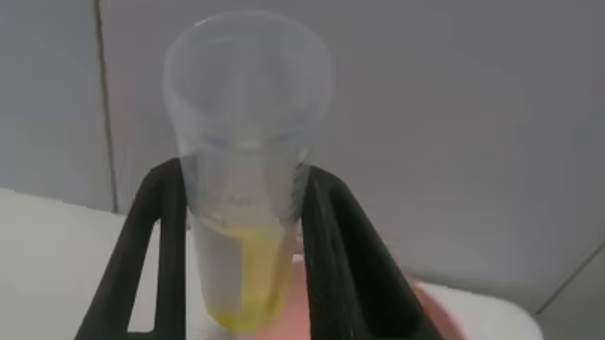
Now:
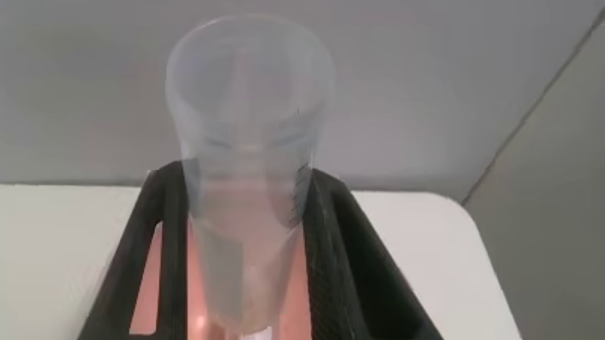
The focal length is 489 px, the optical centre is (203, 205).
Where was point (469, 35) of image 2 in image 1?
[547, 182]
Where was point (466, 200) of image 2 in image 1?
[538, 311]
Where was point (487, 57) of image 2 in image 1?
[561, 201]
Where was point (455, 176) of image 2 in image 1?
[531, 289]
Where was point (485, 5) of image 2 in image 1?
[562, 163]
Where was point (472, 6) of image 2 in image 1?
[551, 163]
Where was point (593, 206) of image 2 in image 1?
out of view
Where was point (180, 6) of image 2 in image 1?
[334, 128]
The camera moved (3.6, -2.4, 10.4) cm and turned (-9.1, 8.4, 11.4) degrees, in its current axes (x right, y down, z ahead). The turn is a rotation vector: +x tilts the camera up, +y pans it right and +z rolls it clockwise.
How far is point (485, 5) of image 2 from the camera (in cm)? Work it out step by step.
Match in image 1: (562, 163)
Lens distortion: small
With the camera's turn undone = (562, 163) rotated by (9.1, -8.4, -11.4) degrees = (451, 30)
Disparity in x = 451 - 485 = -34 px
Pixels from centre = 451 - 203 = 248 px
Depth = (focal length * move right - pixels from centre * move ahead) / disparity = (489 * 3.6 - 248 * 10.4) / (-34) = (1760.4 - 2579.2) / (-34) = -818.8 / (-34) = 24.1 cm
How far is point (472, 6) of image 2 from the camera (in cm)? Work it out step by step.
Match in image 1: (551, 163)
Lens distortion: small
With the camera's turn undone = (551, 163) rotated by (9.1, -8.4, -11.4) degrees = (442, 32)
Disparity in x = 442 - 472 = -30 px
Pixels from centre = 442 - 203 = 239 px
Depth = (focal length * move right - pixels from centre * move ahead) / disparity = (489 * 3.6 - 239 * 10.4) / (-30) = (1760.4 - 2485.6) / (-30) = -725.2 / (-30) = 24.2 cm
